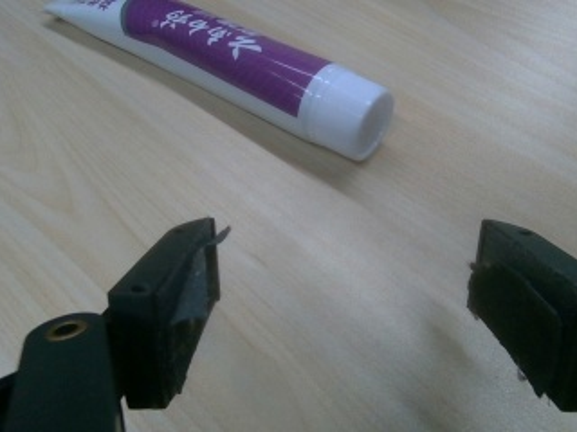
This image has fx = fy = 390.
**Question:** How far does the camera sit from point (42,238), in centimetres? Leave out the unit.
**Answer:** 15.2

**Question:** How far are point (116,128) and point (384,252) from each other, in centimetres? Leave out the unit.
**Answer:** 12.7

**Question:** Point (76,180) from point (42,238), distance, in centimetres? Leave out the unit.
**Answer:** 2.6

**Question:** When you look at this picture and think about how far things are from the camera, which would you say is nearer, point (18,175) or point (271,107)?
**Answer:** point (271,107)

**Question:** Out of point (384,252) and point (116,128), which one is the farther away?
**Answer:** point (116,128)

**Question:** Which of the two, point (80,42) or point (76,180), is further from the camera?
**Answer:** point (80,42)

